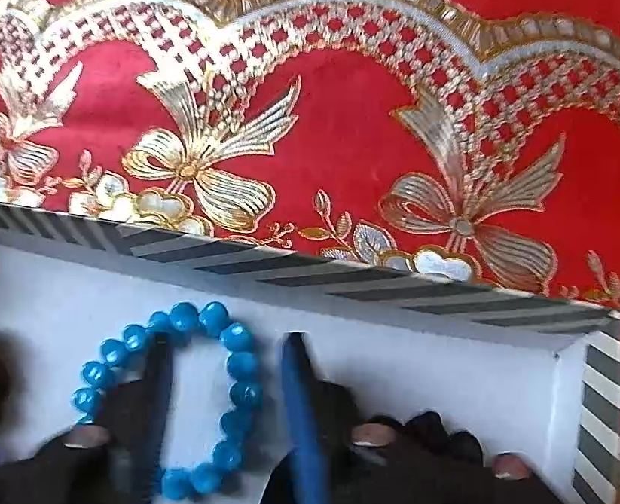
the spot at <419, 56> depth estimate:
165mm.
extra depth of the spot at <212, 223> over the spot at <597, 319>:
59mm.
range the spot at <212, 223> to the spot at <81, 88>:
96mm.
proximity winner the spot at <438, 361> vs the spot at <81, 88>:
The spot at <438, 361>.
